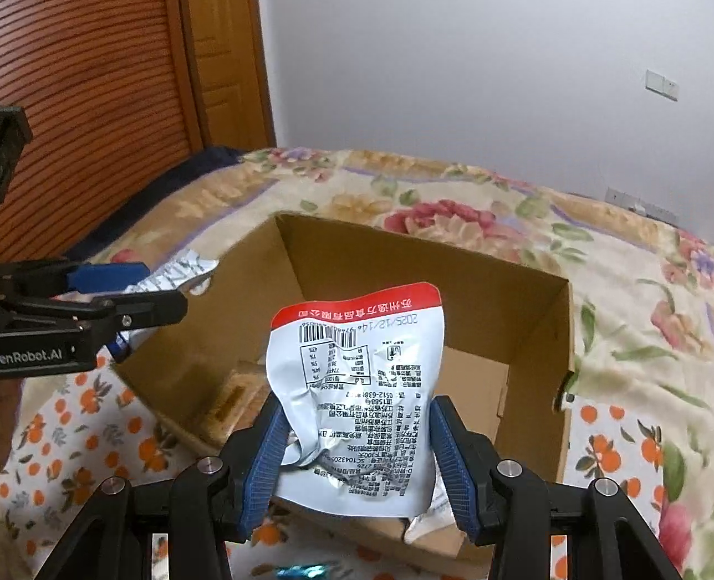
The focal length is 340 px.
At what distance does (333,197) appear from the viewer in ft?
2.450

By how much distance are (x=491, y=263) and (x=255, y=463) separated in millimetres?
260

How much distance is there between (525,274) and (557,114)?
4.497 ft

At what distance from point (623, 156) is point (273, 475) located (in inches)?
67.29

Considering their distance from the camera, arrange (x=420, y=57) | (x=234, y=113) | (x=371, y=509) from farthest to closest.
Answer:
(x=234, y=113), (x=420, y=57), (x=371, y=509)

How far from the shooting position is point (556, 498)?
63 millimetres

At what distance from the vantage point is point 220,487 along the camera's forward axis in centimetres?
6.8

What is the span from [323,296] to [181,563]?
0.363m

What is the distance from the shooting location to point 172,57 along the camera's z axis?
635 mm

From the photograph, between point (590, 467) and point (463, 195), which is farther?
point (463, 195)

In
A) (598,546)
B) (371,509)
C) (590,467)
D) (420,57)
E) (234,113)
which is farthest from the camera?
(234,113)

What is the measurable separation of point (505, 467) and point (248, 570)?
0.244 m

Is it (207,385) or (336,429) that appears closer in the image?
(336,429)

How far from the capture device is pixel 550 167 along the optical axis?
1.315 m

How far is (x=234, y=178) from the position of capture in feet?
2.528

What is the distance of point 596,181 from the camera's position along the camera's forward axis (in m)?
1.234

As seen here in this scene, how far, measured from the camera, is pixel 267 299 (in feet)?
1.194

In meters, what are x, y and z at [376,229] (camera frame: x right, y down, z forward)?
(0.018, -0.058, 0.320)

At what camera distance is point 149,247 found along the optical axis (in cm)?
53.5

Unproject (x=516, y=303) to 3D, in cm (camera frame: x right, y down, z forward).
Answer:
(14.7, 1.1, 29.0)

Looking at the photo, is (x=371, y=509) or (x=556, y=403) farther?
(x=556, y=403)

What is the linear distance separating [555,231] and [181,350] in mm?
674

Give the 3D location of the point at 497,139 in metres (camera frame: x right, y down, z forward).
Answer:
(0.638, -0.701, 1.363)
